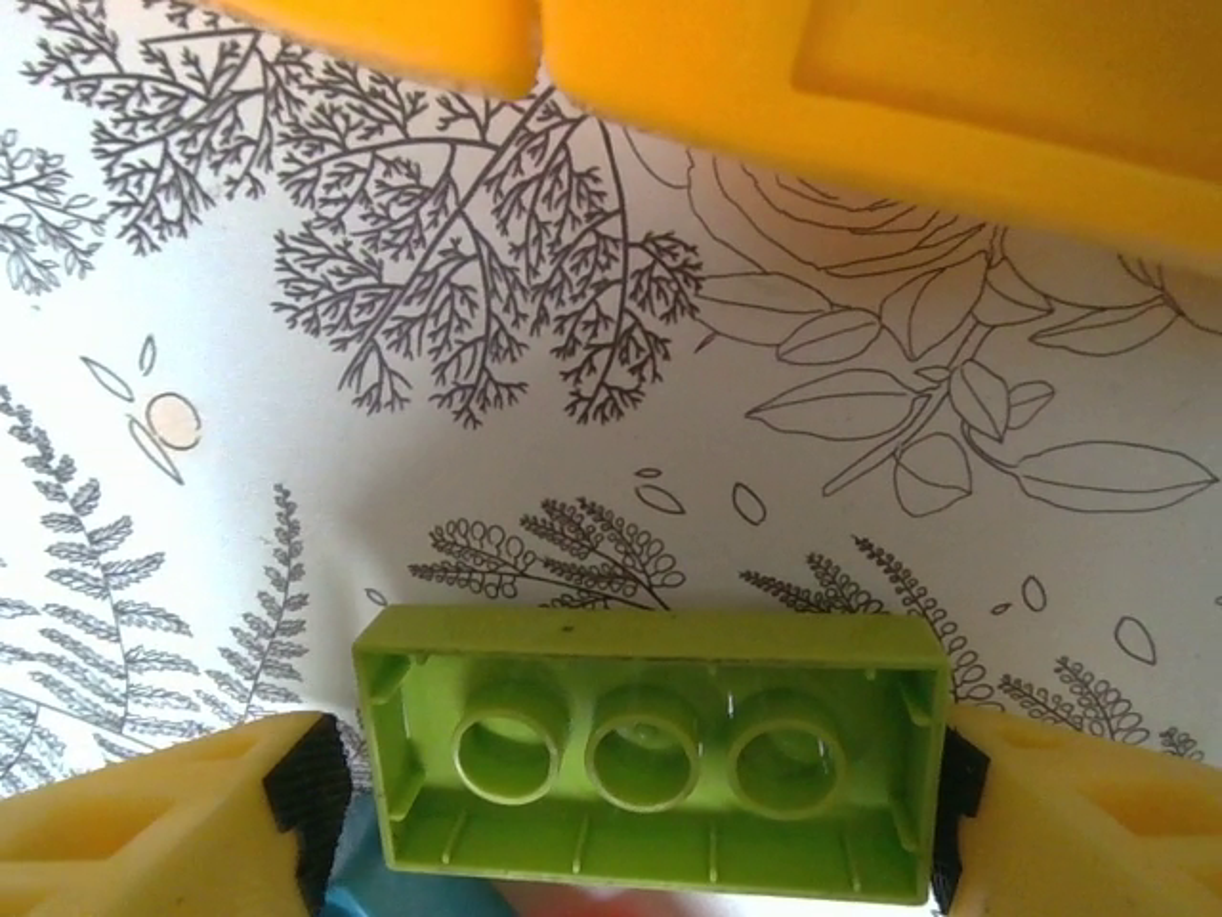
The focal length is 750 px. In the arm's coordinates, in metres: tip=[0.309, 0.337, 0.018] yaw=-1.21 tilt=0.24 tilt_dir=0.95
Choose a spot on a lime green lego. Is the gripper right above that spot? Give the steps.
Lime green lego: pixel (648, 744)
Spot straight below the gripper: (626, 742)
Gap right in the image ≈ 0.003 m
Gap up in the image ≈ 0.002 m
Image right, in the arm's axes = (cos(yaw), sin(yaw)) = (cos(-1.21), sin(-1.21)) = (0.353, -0.936)
Image up, in the arm's axes = (-sin(yaw), cos(yaw)) = (0.936, 0.353)
Move = gap right * image right + gap up * image up = 0.003 * (0.353, -0.936) + 0.002 * (0.936, 0.353) = (0.003, -0.002) m
Goal = tip + move = (0.309, 0.337) + (0.003, -0.002) = (0.312, 0.335) m
Length of the move = sqrt(0.003^2 + (-0.002)^2) = 0.004 m
Lined up (within 0.02 m)? 0.004 < 0.02, so yes
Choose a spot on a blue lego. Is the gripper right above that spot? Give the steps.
Blue lego: pixel (382, 887)
Spot straight below the gripper: (626, 742)
Gap right in the image ≈ -0.032 m
Gap up in the image ≈ -0.020 m
Image right, in the arm's axes = (cos(yaw), sin(yaw)) = (cos(-1.21), sin(-1.21)) = (0.353, -0.936)
Image up, in the arm's axes = (-sin(yaw), cos(yaw)) = (0.936, 0.353)
Move = gap right * image right + gap up * image up = -0.032 * (0.353, -0.936) + (-0.020) * (0.936, 0.353) = (-0.030, 0.023) m
Goal = tip + move = (0.309, 0.337) + (-0.030, 0.023) = (0.279, 0.360) m
Length of the move = sqrt((-0.030)^2 + 0.023^2) = 0.038 m
Lined up (within 0.02 m)? 0.038 >= 0.02, so no
